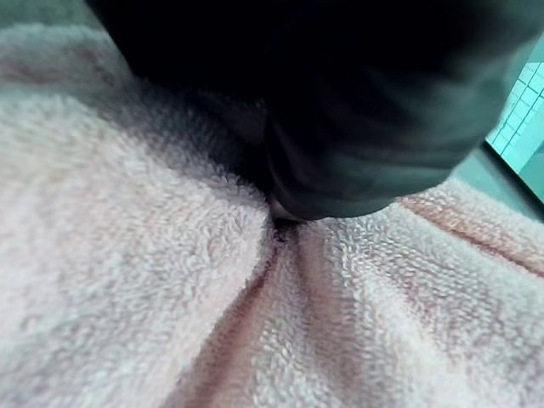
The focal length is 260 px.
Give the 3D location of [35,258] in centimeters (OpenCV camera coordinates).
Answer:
(-7.6, 1.5, 8.0)

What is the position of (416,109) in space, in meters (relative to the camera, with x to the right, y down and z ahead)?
(0.039, -0.029, 0.073)

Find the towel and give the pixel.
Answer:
(127,255)

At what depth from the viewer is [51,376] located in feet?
0.23

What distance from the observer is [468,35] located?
0.06m

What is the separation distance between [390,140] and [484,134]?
0.03m

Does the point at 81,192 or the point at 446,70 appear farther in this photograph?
the point at 81,192

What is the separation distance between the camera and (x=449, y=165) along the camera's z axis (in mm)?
94

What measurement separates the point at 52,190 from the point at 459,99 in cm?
13.3

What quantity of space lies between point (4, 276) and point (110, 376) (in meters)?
0.04

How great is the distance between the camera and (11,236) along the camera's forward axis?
7.8cm

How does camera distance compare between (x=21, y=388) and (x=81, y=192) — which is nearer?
(x=21, y=388)

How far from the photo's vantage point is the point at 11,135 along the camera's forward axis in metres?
0.09

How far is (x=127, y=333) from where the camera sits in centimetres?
8.3

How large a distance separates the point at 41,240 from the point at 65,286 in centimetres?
1.7

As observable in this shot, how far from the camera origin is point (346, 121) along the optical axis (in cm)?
8.2

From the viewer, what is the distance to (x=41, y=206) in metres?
0.09
